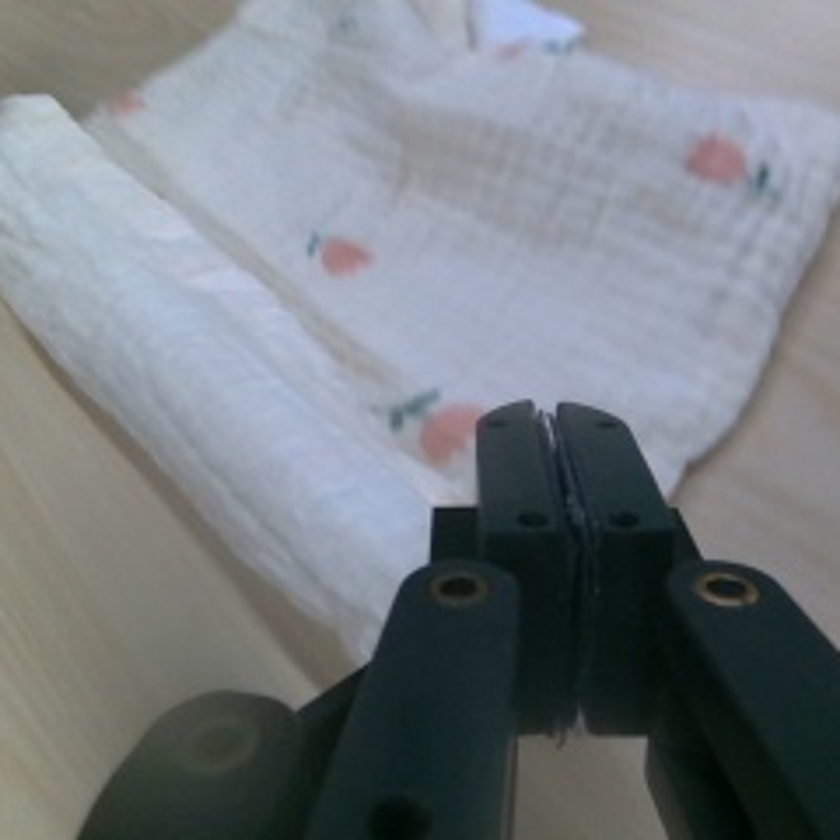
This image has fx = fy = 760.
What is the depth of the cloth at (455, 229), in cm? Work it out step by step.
Physical size ≈ 20.0 cm
Edges: (113, 414), (704, 95)
Apparent size = √((704 − 113)² + (414 − 95)²) = 672 px
Depth = focal length × physical size / apparent size = 760 × 20.0 / 672 = 22.6 cm
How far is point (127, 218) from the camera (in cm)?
24.1
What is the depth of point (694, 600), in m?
0.070
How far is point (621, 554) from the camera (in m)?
0.079
